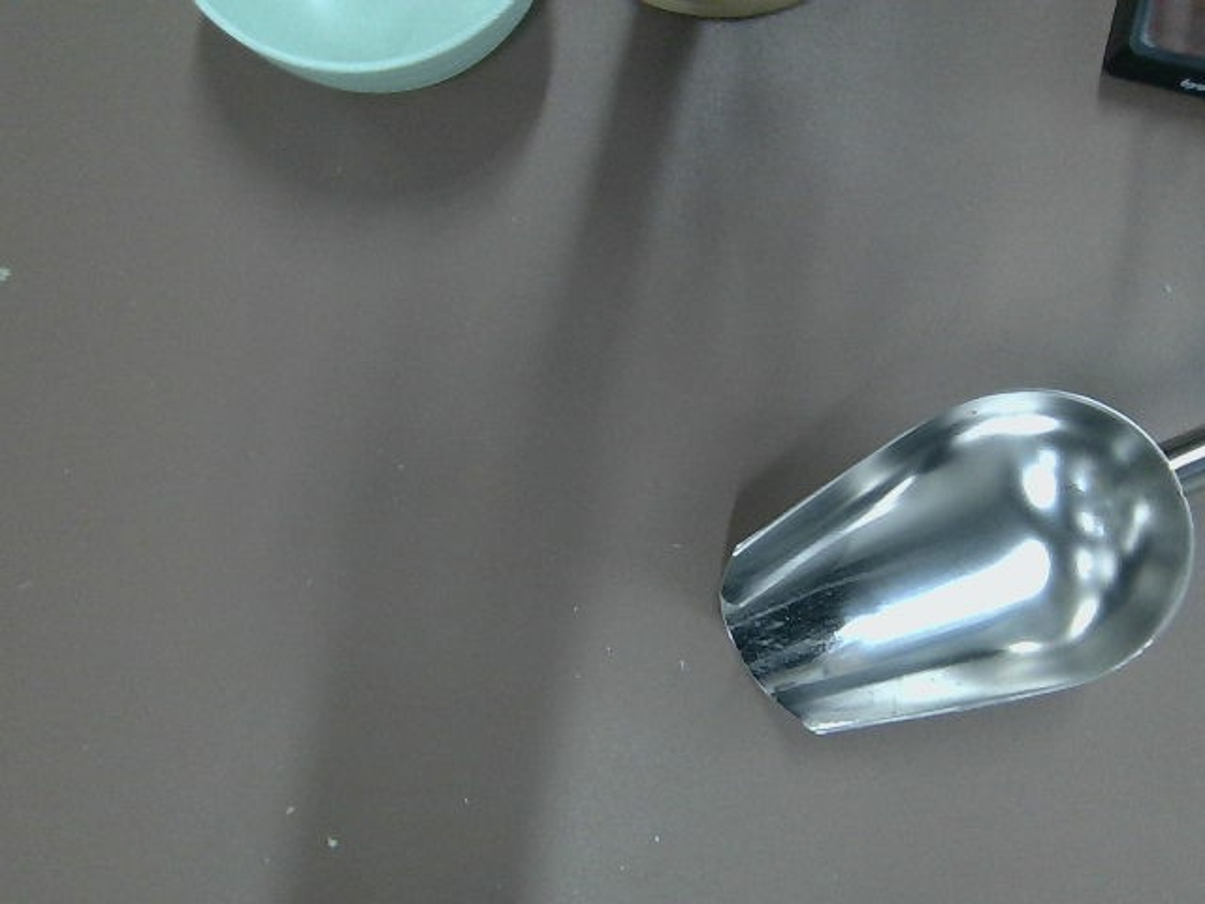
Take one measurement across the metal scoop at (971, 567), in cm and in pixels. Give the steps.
True size: about 9.9 cm
Edge pixels: (942, 413), (998, 704)
Apparent size = sqrt((998 - 942)^2 + (704 - 413)^2) = 296 px
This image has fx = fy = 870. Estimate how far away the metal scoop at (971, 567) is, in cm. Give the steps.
Distance from the camera = focal length * true size / apparent size = 870 * 9.9 / 296 = 29.1 cm
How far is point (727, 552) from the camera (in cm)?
32.1
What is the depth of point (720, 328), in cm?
32.3
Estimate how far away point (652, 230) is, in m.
0.33
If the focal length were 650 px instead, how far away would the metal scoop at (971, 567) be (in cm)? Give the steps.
Distance from the camera = focal length * true size / apparent size = 650 * 9.9 / 296 = 21.7 cm
